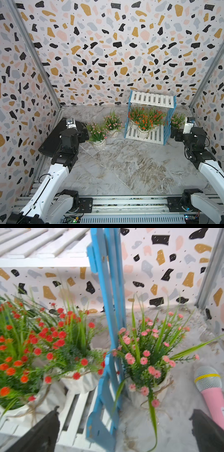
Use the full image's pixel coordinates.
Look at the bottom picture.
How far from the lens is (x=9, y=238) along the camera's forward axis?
18.8 centimetres

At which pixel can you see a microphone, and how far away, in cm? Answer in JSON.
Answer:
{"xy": [214, 400], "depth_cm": 24.9}

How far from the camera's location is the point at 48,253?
0.133m

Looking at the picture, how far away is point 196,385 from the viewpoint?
281mm

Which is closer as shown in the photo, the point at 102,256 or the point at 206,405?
the point at 102,256

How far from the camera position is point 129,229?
37.2 centimetres

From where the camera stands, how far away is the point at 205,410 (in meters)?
0.268

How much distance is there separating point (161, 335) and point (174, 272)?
1.098 feet

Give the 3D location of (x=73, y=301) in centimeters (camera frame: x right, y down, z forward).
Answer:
(-13.8, -13.3, 53.0)

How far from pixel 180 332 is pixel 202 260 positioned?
33.9cm

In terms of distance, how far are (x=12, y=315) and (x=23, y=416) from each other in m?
0.155

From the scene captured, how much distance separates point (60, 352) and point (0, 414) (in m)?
0.235

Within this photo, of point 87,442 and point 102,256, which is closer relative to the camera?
point 102,256

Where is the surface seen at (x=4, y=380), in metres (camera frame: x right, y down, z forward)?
(-0.144, 0.052, 0.206)

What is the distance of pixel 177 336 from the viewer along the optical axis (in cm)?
21.9

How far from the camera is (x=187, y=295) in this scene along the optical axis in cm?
49.1

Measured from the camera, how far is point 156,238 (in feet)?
1.246
